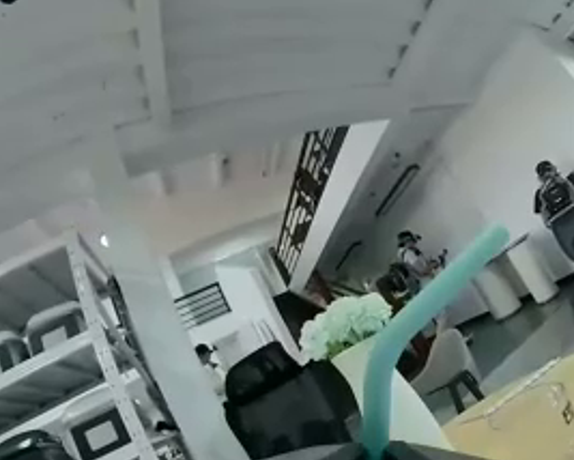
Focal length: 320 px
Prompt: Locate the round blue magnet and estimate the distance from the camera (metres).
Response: I don't see the round blue magnet anywhere in the frame.

